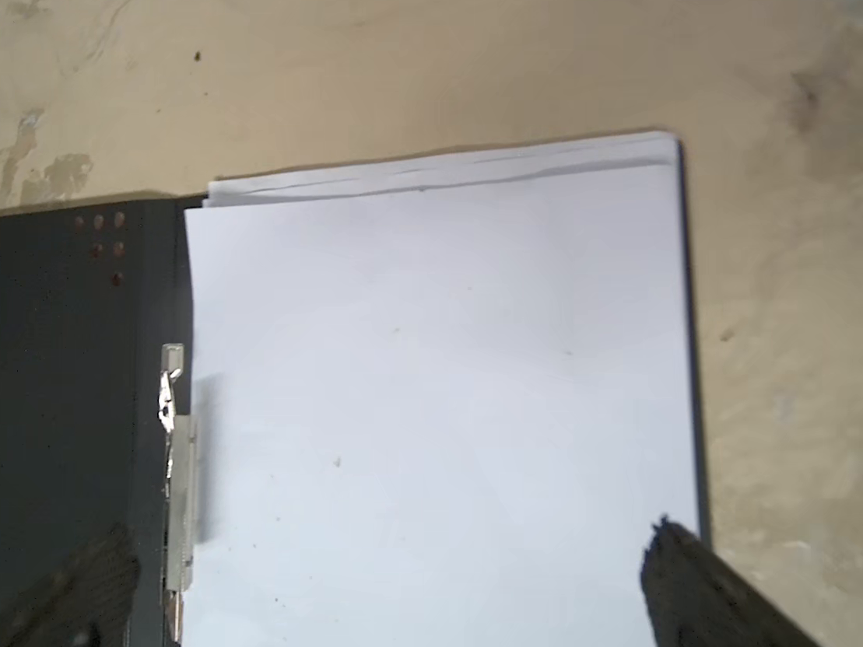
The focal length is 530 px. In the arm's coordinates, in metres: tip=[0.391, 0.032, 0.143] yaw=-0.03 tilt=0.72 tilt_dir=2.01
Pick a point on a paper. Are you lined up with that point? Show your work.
Paper: at (443, 347)
Where the gripper would land, going straight down: (500, 447)
Error right in the image ≈ -0.022 m
Error up in the image ≈ 0.036 m
Image right, in the arm's axes = (cos(yaw), sin(yaw)) = (cos(-0.03), sin(-0.03)) = (1.000, -0.030)
Image up, in the arm's axes = (-sin(yaw), cos(yaw)) = (0.030, 1.000)
Move = error right × image right + error up × image up = -0.022 × (1.000, -0.030) + 0.036 × (0.030, 1.000) = (-0.021, 0.037) m
Target = tip + move = (0.391, 0.032) + (-0.021, 0.037) = (0.370, 0.069) m
Length of the move = √((-0.021)² + 0.037²) = 0.043 m
Lined up (within 0.02 m)? 0.043 ≥ 0.02, so no
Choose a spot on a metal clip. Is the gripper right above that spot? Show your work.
Metal clip: at (178, 425)
Where the gripper would land, going straight down: (500, 447)
Error right in the image ≈ -0.138 m
Error up in the image ≈ 0.005 m
Image right, in the arm's axes = (cos(yaw), sin(yaw)) = (cos(-0.03), sin(-0.03)) = (1.000, -0.030)
Image up, in the arm's axes = (-sin(yaw), cos(yaw)) = (0.030, 1.000)
Move = error right × image right + error up × image up = -0.138 × (1.000, -0.030) + 0.005 × (0.030, 1.000) = (-0.138, 0.009) m
Target = tip + move = (0.391, 0.032) + (-0.138, 0.009) = (0.253, 0.041) m
Length of the move = √((-0.138)² + 0.009²) = 0.138 m
Lined up (within 0.02 m)? 0.138 ≥ 0.02, so no
